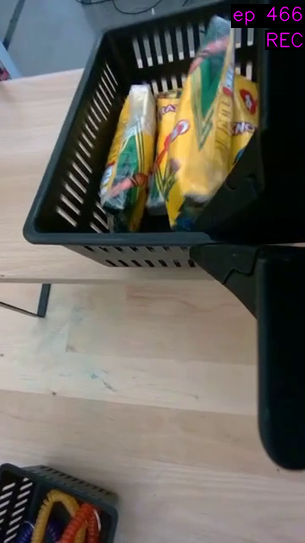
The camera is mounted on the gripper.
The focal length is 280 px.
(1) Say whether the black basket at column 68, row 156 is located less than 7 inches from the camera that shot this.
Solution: yes
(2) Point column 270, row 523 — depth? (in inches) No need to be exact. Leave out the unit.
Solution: 9
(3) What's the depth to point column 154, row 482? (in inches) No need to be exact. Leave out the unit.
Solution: 10
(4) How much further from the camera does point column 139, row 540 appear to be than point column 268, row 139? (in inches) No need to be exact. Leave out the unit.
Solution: 8
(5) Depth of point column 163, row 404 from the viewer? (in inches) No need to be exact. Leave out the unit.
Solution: 11
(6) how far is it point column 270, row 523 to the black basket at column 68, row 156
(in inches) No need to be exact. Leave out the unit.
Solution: 13
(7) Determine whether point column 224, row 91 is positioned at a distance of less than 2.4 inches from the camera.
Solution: no
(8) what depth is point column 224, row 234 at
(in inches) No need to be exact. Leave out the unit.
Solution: 3
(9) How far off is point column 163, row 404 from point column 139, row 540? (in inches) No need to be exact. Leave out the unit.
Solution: 4
